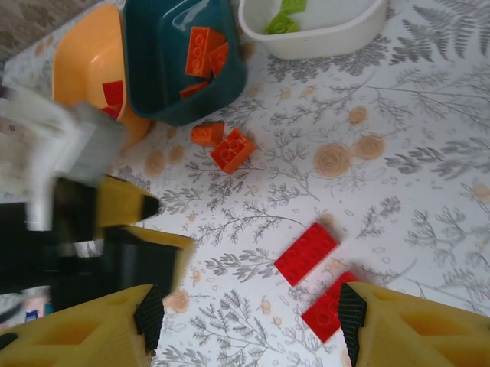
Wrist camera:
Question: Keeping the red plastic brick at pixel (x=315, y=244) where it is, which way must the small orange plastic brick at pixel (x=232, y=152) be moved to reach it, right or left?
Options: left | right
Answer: right

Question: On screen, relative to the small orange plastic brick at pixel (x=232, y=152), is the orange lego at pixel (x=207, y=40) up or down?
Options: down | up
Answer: up

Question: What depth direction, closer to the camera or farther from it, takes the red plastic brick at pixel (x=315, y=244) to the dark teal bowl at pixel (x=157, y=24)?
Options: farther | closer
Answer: farther

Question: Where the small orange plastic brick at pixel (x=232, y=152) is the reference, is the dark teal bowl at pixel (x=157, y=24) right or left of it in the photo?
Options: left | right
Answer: left

